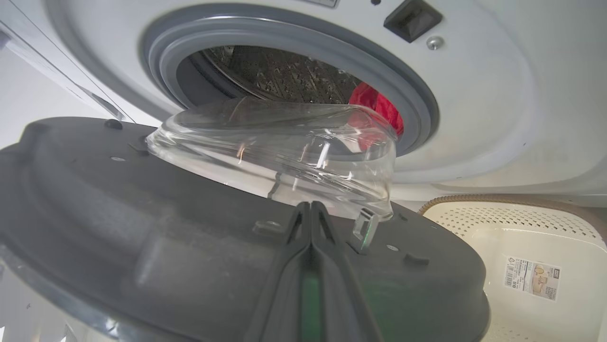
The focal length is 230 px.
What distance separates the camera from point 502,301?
1.242 feet

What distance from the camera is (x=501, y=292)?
386 mm

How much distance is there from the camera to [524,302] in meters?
0.39

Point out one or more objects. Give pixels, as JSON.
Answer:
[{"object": "white washing machine", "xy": [473, 119]}, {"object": "washing machine door", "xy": [119, 214]}]

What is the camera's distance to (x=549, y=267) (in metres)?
0.38
